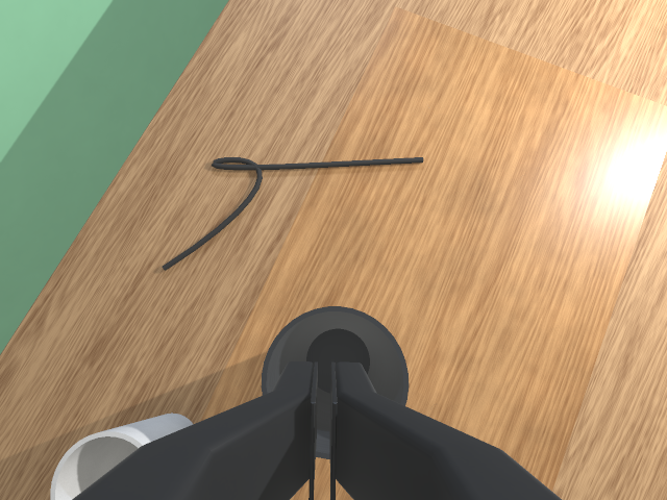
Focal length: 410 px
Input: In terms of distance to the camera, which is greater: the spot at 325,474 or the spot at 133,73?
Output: the spot at 133,73
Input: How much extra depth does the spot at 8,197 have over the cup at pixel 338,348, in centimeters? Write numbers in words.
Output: twenty-three centimetres
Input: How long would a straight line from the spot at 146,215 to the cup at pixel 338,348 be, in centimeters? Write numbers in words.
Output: twenty-one centimetres
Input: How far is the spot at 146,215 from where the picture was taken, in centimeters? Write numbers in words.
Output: thirty-eight centimetres
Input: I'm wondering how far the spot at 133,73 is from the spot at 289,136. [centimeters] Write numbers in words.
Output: forty-six centimetres
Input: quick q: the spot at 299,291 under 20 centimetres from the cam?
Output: no
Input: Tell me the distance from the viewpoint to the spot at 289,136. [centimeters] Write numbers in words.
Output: thirty-eight centimetres
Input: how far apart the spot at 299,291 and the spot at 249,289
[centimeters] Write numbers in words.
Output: four centimetres
